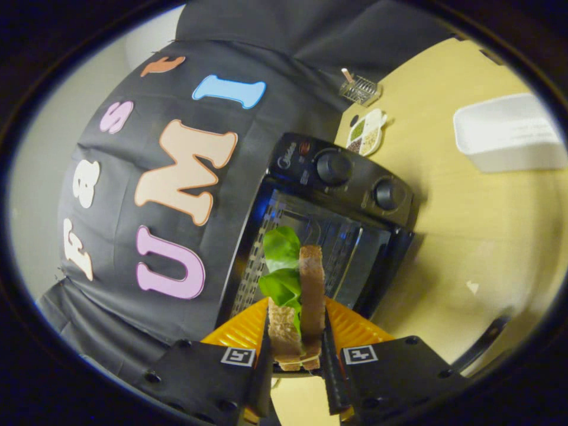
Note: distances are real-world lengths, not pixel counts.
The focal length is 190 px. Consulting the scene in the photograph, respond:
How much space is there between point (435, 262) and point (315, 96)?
77.6cm

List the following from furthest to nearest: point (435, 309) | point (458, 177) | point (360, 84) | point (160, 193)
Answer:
point (160, 193) > point (360, 84) > point (458, 177) > point (435, 309)

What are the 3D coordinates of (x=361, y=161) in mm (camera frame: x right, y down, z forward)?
(72, -56, 167)

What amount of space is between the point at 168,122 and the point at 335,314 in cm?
83.2

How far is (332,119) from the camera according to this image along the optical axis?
65.2cm

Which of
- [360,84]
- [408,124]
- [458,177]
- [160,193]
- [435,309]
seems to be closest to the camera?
[435,309]

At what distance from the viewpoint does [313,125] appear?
2.111 feet

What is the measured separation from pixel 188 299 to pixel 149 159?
24.96 inches

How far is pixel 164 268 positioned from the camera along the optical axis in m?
0.613

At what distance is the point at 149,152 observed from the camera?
22.59 inches

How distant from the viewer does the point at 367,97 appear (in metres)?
0.403

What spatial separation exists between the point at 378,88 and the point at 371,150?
0.829 ft

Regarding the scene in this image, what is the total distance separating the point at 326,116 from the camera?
2.130ft

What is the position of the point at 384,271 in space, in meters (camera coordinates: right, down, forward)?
(0.113, 0.076, 0.189)

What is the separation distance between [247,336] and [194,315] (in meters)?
0.771

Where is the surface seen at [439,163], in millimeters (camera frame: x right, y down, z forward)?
(207, -80, 190)

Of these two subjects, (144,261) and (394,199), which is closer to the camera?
(394,199)

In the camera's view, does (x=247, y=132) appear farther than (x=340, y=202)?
Yes

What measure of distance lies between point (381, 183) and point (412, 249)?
11.4cm

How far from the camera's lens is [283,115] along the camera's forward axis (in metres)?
0.628

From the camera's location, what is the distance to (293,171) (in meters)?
0.155

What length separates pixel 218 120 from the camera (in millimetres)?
604

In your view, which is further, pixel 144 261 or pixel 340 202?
pixel 144 261
